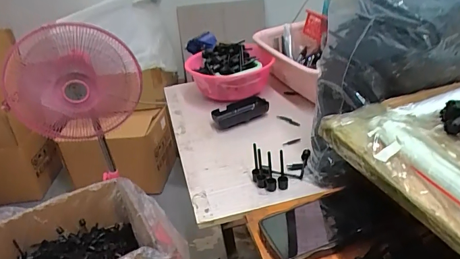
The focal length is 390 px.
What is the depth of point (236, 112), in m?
0.73
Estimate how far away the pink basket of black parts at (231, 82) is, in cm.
82.2
